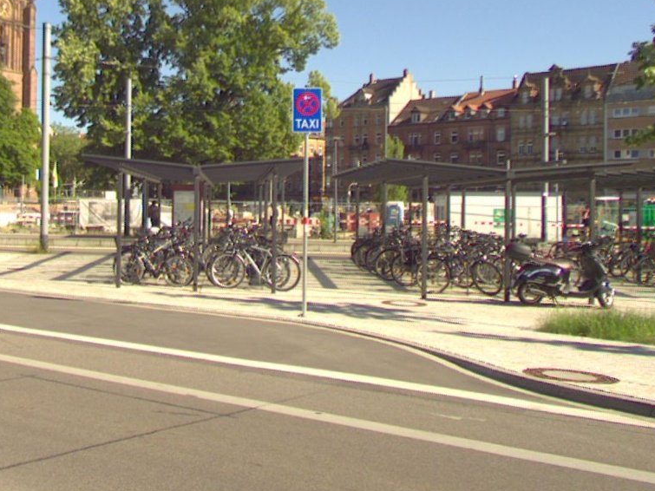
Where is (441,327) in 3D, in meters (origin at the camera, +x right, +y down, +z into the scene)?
(1.49, 1.09, 12.74)

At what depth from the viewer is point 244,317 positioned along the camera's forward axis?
12404 mm

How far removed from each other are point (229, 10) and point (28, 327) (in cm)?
5204

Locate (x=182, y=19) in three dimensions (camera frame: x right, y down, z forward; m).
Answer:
(-10.73, -16.46, 63.46)

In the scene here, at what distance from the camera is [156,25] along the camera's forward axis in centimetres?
6392

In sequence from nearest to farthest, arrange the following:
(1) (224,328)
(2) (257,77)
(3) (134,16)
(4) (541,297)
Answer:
1. (1) (224,328)
2. (4) (541,297)
3. (2) (257,77)
4. (3) (134,16)

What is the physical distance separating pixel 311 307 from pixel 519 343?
14.7ft

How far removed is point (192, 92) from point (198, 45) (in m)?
3.29

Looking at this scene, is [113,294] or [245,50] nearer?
[113,294]

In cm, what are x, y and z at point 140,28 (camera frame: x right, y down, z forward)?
(-1469, -1674, 6661)

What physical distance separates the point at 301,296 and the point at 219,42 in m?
44.8

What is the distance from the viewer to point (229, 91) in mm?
59126

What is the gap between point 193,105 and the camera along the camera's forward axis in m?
58.6

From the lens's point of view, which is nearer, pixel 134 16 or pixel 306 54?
pixel 306 54

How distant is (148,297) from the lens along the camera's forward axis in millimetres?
15222

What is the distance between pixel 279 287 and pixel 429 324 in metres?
4.97

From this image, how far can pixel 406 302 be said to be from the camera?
1680 centimetres

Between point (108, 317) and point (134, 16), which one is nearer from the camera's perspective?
point (108, 317)

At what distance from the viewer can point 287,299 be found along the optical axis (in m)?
16.1

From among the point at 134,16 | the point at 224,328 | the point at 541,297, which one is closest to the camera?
the point at 224,328

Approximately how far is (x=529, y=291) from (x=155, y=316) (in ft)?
24.2

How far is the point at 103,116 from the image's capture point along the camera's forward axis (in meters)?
60.5

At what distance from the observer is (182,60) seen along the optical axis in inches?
2555
